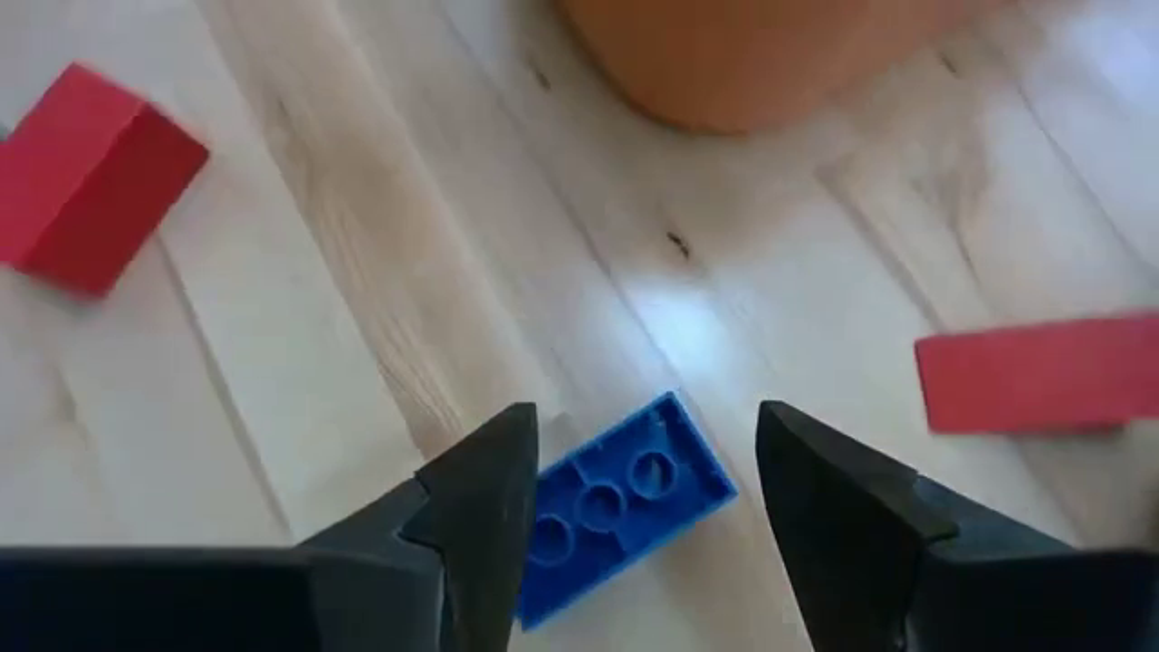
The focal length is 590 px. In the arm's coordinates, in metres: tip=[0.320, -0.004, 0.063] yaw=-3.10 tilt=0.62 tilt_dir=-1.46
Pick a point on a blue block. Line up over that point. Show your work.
Blue block: at (623, 498)
Where the gripper would land: (635, 446)
Gap right in the image ≈ -0.004 m
Gap up in the image ≈ -0.013 m
Image right, in the arm's axes = (cos(yaw), sin(yaw)) = (cos(-3.10), sin(-3.10)) = (-0.999, -0.042)
Image up, in the arm's axes = (-sin(yaw), cos(yaw)) = (0.042, -0.999)
Move = gap right × image right + gap up × image up = -0.004 × (-0.999, -0.042) + (-0.013) × (0.042, -0.999) = (0.003, 0.013) m
New position = tip + move = (0.320, -0.004) + (0.003, 0.013) = (0.323, 0.009) m
Distance to move = √(0.003² + 0.013²) = 0.013 m
Lined up to begin with (within 0.02 m)? 0.013 < 0.02, so yes
